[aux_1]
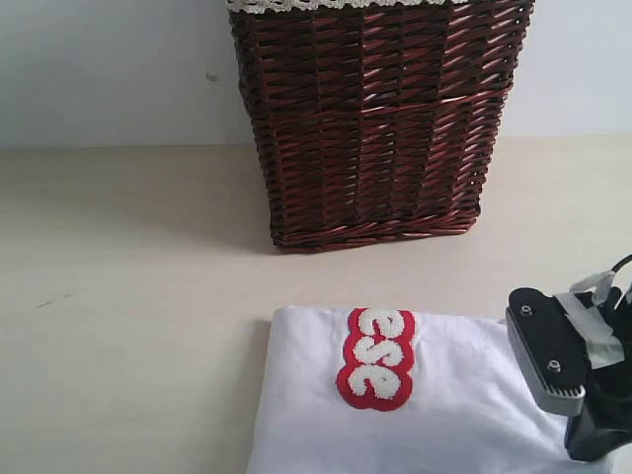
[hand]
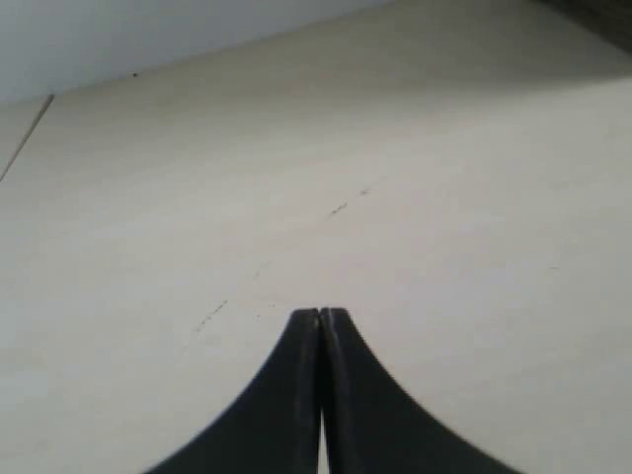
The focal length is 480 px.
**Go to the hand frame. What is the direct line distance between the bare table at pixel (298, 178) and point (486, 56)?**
23.2 cm

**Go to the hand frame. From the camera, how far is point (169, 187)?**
44.4 cm

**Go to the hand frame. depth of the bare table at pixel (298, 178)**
41.0 cm

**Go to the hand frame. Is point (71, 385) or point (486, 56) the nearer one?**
point (71, 385)

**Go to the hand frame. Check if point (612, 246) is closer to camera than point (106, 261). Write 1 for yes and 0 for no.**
1

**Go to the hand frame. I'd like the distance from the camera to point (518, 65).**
45.5 cm

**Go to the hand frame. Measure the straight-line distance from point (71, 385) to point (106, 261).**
10.7 cm

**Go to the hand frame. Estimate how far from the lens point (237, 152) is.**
46.0 cm

